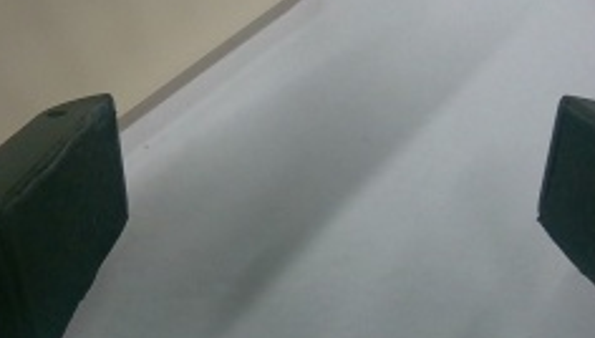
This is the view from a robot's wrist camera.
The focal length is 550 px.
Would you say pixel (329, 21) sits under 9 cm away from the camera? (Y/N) N
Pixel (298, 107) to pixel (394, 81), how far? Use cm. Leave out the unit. 2.7
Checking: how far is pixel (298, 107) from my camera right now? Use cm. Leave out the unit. 14.7
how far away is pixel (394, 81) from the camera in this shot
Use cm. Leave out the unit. 14.9
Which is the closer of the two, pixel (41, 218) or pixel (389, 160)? pixel (41, 218)
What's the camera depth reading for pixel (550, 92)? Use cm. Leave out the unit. 14.5
